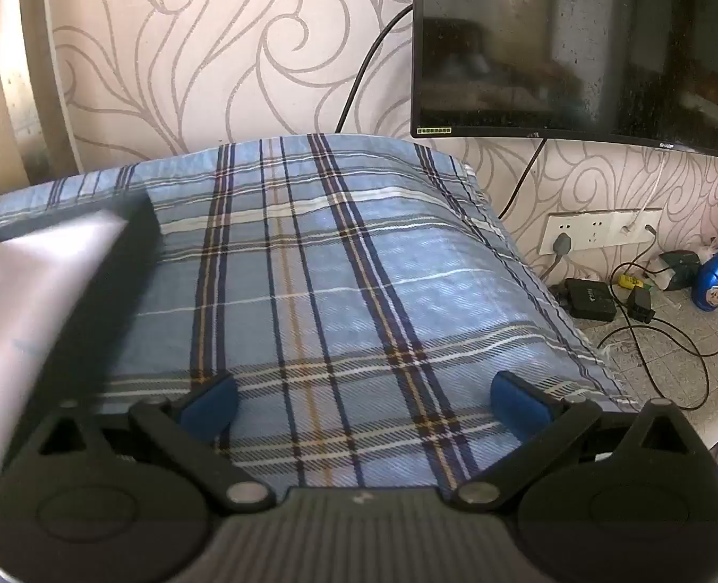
Which is more close to camera, point (x=397, y=111) or point (x=673, y=231)?
Point (x=397, y=111)
does point (x=480, y=78) sit closer to the lens than point (x=258, y=134) does
True or false?
True
How far is point (x=436, y=113) from me, looking through this camera? Round it.
41 cm
depth of point (x=63, y=200)
Round it.
29 cm
Range to point (x=695, y=256)? Round it.
73 cm
Please compute the straight-line distance between point (x=397, y=111) and point (x=673, y=231). Round it.
75 cm
How far off is point (x=63, y=200) from point (x=480, y=78)? Round it.
46 cm
